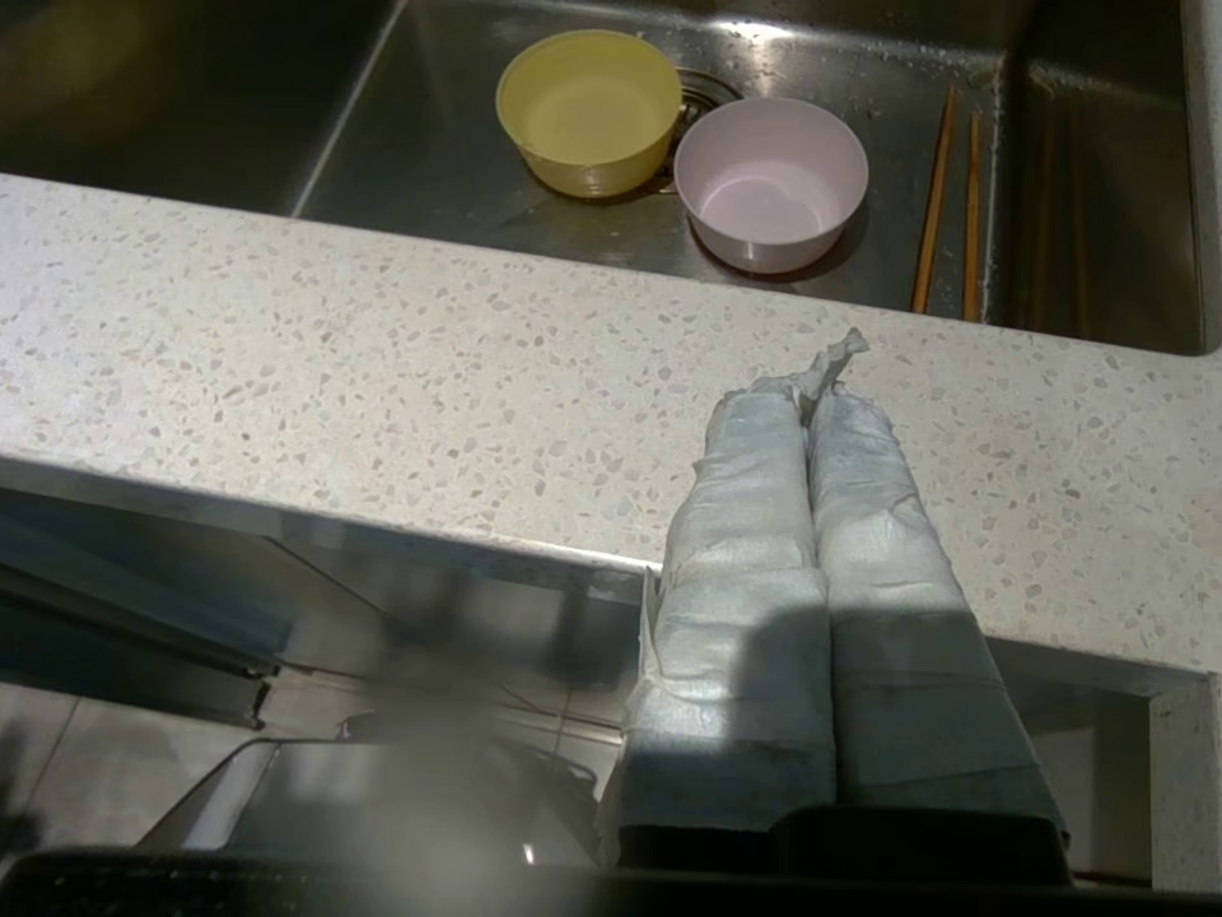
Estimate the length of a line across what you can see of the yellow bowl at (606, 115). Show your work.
Physical size ≈ 12.0 cm
Endpoints: (497, 115), (680, 115)
Apparent size = 680 - 497 = 183 px
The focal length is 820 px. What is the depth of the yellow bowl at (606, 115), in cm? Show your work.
Depth = focal length × physical size / apparent size = 820 × 12.0 / 183 = 53.8 cm
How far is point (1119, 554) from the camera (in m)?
0.228
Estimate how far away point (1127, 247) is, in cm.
33.4
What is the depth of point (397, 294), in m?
0.269
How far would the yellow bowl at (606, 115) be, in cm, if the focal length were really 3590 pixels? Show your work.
Depth = focal length × physical size / apparent size = 3590 × 12.0 / 183 = 235.4 cm
